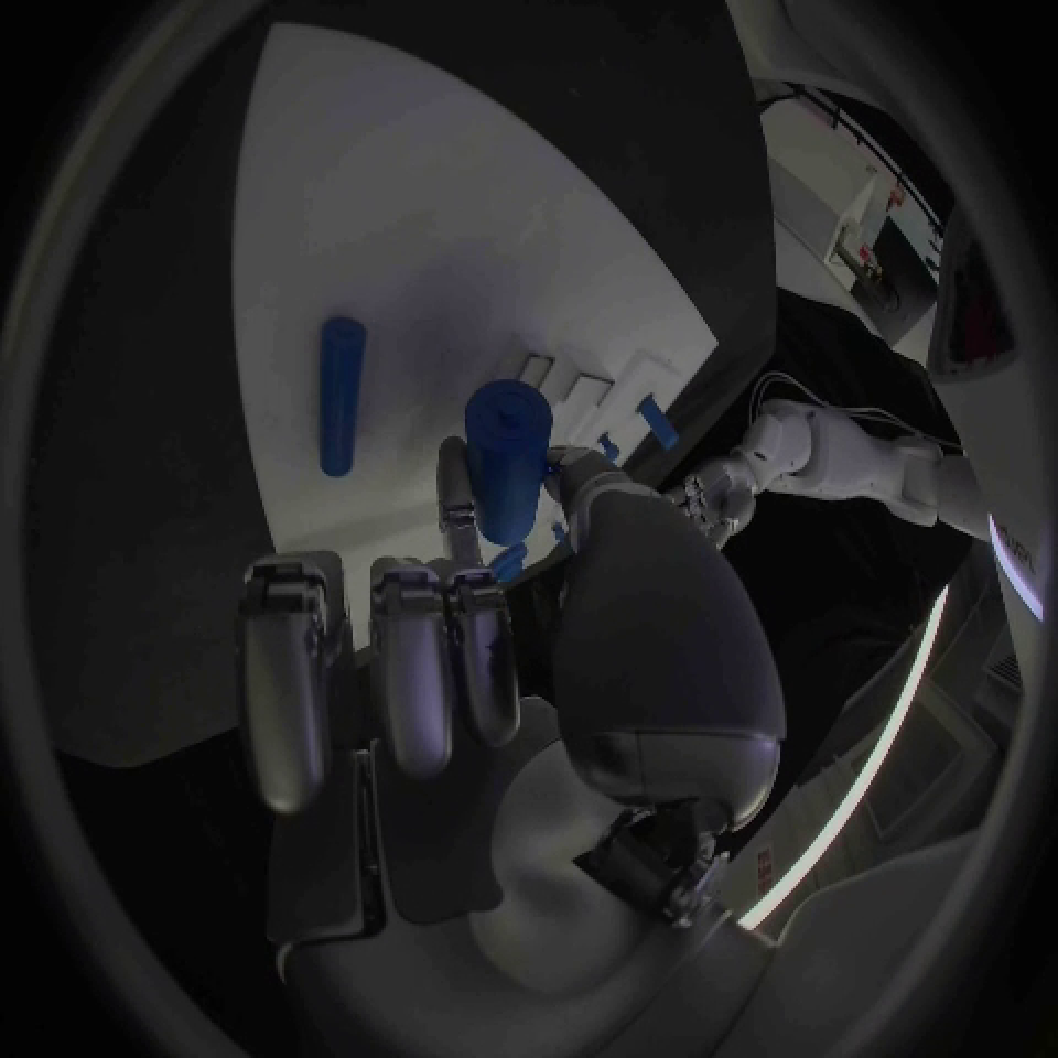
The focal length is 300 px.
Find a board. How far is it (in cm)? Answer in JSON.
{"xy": [466, 199], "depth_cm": 6.8}
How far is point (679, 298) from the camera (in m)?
0.161
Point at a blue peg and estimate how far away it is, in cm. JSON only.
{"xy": [340, 393], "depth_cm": 7.9}
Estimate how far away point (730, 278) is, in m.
0.176
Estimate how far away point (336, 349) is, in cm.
7.0
